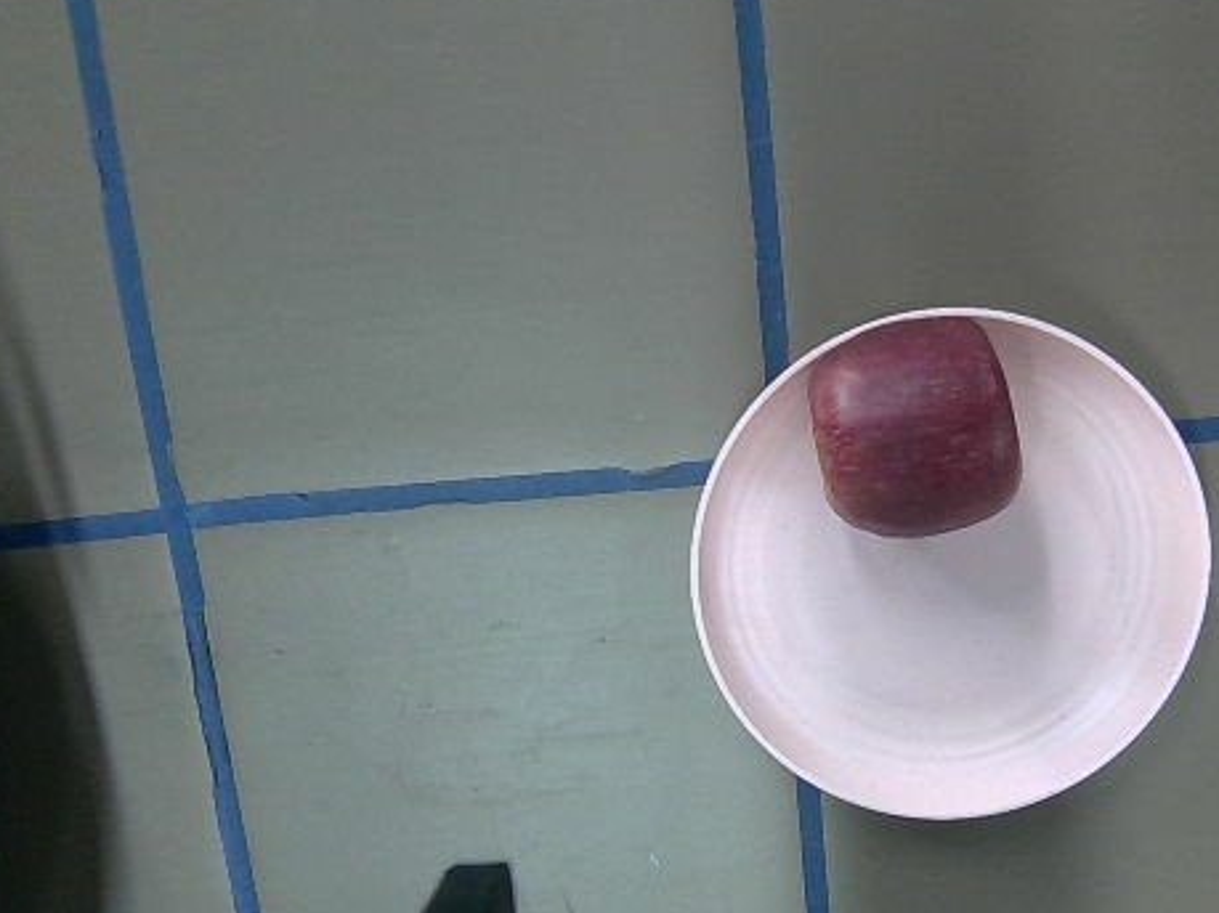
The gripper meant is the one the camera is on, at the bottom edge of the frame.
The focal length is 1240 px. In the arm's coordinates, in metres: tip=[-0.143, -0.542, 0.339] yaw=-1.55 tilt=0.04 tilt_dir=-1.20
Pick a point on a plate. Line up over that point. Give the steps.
Plate: at (954, 675)
Going straight down, the gripper lands at: (813, 531)
Gap right in the image ≈ 0.056 m
Gap up in the image ≈ -0.060 m
Image right, in the arm's axes = (cos(yaw), sin(yaw)) = (cos(-1.55), sin(-1.55)) = (0.021, -1.000)
Image up, in the arm's axes = (-sin(yaw), cos(yaw)) = (1.000, 0.021)
Move = gap right × image right + gap up × image up = 0.056 × (0.021, -1.000) + (-0.060) × (1.000, 0.021) = (-0.059, -0.057) m
Target = tip + move = (-0.143, -0.542) + (-0.059, -0.057) = (-0.202, -0.599) m
Distance to move = √((-0.059)² + (-0.057)²) = 0.082 m
Lined up to begin with (within 0.02 m)? 0.082 ≥ 0.02, so no
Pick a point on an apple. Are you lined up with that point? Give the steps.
Apple: at (914, 425)
Going straight down, the gripper lands at: (813, 531)
Gap right in the image ≈ 0.031 m
Gap up in the image ≈ 0.044 m
Image right, in the arm's axes = (cos(yaw), sin(yaw)) = (cos(-1.55), sin(-1.55)) = (0.021, -1.000)
Image up, in the arm's axes = (-sin(yaw), cos(yaw)) = (1.000, 0.021)
Move = gap right × image right + gap up × image up = 0.031 × (0.021, -1.000) + 0.044 × (1.000, 0.021) = (0.045, -0.030) m
Target = tip + move = (-0.143, -0.542) + (0.045, -0.030) = (-0.098, -0.572) m
Distance to move = √(0.045² + (-0.030)²) = 0.054 m
Lined up (within 0.02 m)? 0.054 ≥ 0.02, so no
